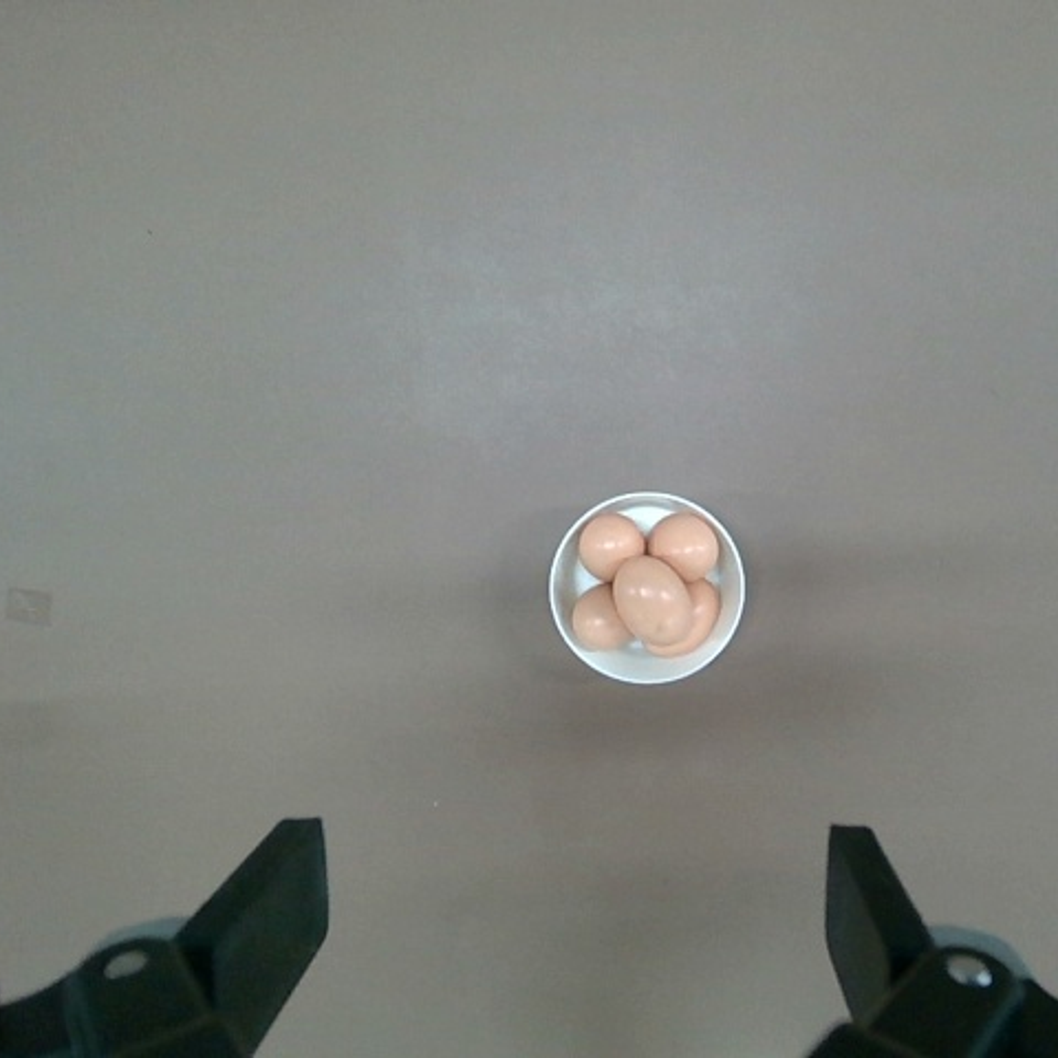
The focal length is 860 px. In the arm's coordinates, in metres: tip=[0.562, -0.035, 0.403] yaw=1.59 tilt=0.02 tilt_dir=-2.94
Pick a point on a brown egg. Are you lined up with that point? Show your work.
Brown egg: at (651, 596)
Spot straight below the gripper: (618, 578)
Offset right in the image ≈ 0.019 m
Offset up in the image ≈ -0.009 m
Image right, in the arm's axes = (cos(yaw), sin(yaw)) = (cos(1.59), sin(1.59)) = (-0.019, 1.000)
Image up, in the arm's axes = (-sin(yaw), cos(yaw)) = (-1.000, -0.019)
Move = offset right · image right + offset up · image up = 0.019 · (-0.019, 1.000) + (-0.009) · (-1.000, -0.019) = (0.009, 0.019) m
New position = tip + move = (0.562, -0.035) + (0.009, 0.019) = (0.571, -0.016) m
Distance to move = √(0.009² + 0.019²) = 0.021 m
Lined up (within 0.02 m)? 0.021 ≥ 0.02, so no
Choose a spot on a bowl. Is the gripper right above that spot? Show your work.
Bowl: at (631, 662)
Spot straight below the gripper: (618, 578)
Offset right in the image ≈ 0.007 m
Offset up in the image ≈ -0.058 m
Image right, in the arm's axes = (cos(yaw), sin(yaw)) = (cos(1.59), sin(1.59)) = (-0.019, 1.000)
Image up, in the arm's axes = (-sin(yaw), cos(yaw)) = (-1.000, -0.019)
Move = offset right · image right + offset up · image up = 0.007 · (-0.019, 1.000) + (-0.058) · (-1.000, -0.019) = (0.058, 0.008) m
New position = tip + move = (0.562, -0.035) + (0.058, 0.008) = (0.620, -0.027) m
Distance to move = √(0.058² + 0.008²) = 0.059 m
Lined up (within 0.02 m)? 0.059 ≥ 0.02, so no
